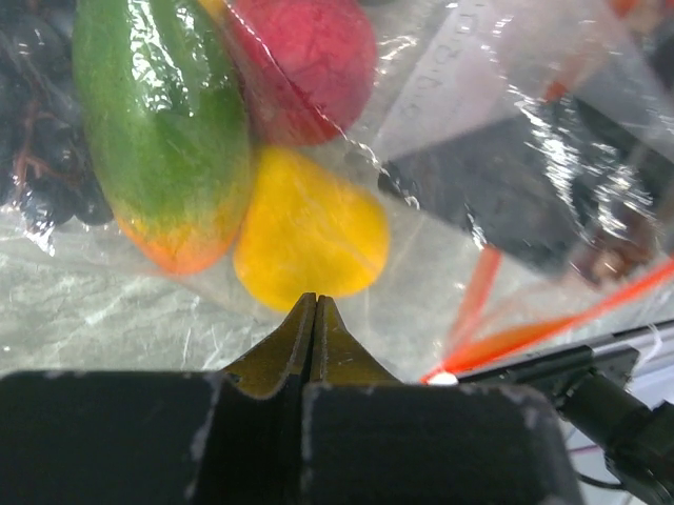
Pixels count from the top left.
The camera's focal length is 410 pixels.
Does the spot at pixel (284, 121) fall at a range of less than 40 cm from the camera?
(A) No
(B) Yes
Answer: B
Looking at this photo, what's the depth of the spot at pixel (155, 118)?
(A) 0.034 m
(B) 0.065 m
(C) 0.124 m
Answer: C
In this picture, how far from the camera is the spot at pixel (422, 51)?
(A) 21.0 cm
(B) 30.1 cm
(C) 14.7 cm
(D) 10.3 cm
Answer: A
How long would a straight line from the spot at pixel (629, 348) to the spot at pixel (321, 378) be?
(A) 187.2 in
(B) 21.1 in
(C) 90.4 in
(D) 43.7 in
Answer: B
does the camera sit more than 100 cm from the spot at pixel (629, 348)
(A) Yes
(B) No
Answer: B
